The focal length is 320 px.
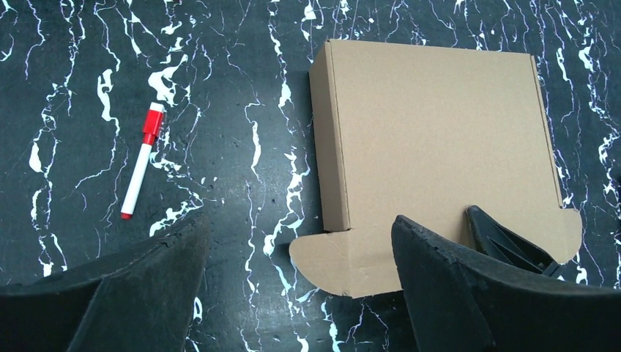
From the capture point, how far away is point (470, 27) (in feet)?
1.42

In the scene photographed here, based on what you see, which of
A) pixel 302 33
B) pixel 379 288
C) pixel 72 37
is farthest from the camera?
pixel 302 33

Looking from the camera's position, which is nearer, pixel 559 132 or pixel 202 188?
pixel 202 188

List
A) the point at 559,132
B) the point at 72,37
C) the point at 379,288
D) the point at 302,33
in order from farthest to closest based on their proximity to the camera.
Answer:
the point at 559,132 > the point at 302,33 > the point at 72,37 > the point at 379,288

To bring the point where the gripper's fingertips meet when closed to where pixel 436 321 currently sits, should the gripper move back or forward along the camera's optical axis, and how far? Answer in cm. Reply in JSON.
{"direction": "back", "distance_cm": 5.2}

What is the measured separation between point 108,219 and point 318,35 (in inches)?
11.63

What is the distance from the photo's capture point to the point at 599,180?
0.45 m

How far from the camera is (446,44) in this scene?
0.42 m

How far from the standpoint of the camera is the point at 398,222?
0.14 m

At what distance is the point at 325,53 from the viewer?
0.983 feet

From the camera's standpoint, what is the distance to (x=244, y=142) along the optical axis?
0.33 metres

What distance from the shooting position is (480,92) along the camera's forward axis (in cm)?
33.8

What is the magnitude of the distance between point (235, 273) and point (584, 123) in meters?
0.53

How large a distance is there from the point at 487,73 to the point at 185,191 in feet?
1.13

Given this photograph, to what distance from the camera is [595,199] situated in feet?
1.45

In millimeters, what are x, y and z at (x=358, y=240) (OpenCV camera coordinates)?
(47, 54, 279)

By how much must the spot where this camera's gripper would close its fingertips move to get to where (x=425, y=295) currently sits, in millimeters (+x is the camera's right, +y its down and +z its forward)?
(43, 22, -43)

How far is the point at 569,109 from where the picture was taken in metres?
0.46

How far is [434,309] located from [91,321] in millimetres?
93

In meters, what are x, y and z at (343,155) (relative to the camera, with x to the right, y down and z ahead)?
(0.035, -0.021, 0.287)

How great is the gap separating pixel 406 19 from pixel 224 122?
272mm

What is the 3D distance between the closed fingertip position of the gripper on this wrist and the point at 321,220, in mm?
192

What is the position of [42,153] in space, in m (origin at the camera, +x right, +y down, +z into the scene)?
(-0.237, -0.023, 0.282)

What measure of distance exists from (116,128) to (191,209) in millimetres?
105

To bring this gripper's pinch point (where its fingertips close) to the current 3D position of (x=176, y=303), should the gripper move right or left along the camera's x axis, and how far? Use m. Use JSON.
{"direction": "left", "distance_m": 0.042}

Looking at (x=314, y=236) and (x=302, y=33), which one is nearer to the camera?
(x=314, y=236)

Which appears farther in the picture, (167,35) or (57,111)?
(167,35)
